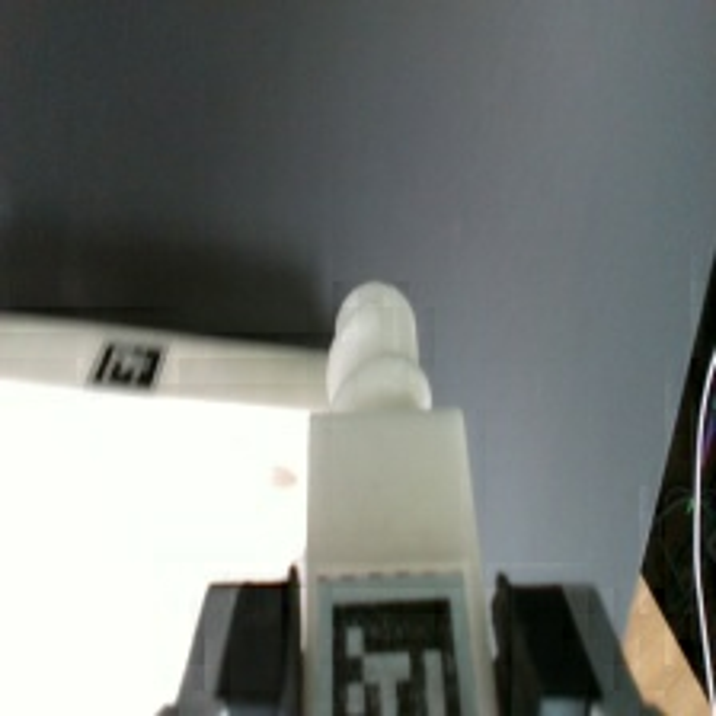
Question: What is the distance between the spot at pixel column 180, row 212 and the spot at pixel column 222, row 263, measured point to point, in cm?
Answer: ~1.9 centimetres

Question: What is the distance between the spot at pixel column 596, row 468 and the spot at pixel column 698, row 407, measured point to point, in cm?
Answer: ~86.2 centimetres

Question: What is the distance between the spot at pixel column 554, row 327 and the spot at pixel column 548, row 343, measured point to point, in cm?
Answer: ~0.5 centimetres

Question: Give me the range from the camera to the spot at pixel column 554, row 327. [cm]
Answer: ~23.1 centimetres

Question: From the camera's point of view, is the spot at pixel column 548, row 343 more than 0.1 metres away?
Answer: yes

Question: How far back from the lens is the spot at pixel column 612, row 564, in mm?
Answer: ~270 millimetres

